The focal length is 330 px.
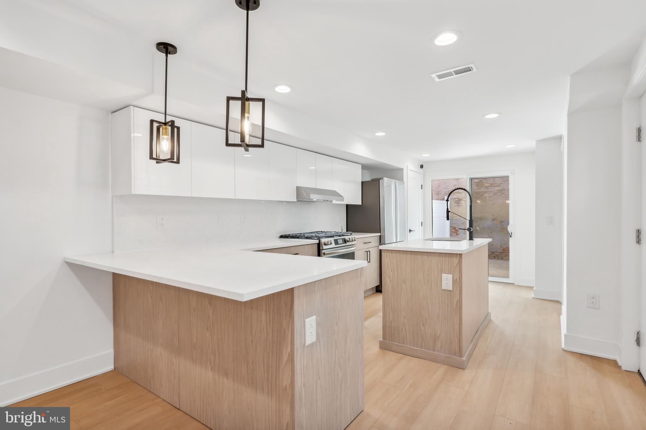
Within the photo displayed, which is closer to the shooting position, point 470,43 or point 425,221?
point 470,43

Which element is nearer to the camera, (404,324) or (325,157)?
(404,324)

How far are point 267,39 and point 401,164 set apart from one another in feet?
13.1

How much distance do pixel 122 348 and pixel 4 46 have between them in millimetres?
2015

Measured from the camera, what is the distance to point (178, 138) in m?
2.12

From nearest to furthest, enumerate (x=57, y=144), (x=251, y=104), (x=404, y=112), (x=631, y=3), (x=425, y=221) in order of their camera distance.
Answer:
1. (x=631, y=3)
2. (x=57, y=144)
3. (x=251, y=104)
4. (x=404, y=112)
5. (x=425, y=221)

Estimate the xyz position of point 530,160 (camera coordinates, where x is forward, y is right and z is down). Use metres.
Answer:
(5.51, 3.43, -0.89)

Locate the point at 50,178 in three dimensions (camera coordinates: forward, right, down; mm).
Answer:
(2320, -1891, -256)

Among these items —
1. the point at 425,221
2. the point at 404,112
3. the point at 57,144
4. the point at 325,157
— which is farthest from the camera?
the point at 425,221

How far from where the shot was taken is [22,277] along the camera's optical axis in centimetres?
220

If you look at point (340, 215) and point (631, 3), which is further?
point (340, 215)

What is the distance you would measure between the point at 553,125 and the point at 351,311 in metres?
3.69

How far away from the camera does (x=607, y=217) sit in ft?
8.70

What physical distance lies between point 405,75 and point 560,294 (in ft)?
12.8

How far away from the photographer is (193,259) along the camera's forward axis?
2.12m

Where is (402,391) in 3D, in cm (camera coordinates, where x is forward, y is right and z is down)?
(219, 52, 116)

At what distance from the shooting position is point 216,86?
104 inches

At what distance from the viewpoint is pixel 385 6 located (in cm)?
174

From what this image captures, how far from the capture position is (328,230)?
5.00m

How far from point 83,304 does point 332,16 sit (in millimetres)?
2600

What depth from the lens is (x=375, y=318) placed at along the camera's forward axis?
3729mm

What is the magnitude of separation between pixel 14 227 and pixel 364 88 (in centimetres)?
271

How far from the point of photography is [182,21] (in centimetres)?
187
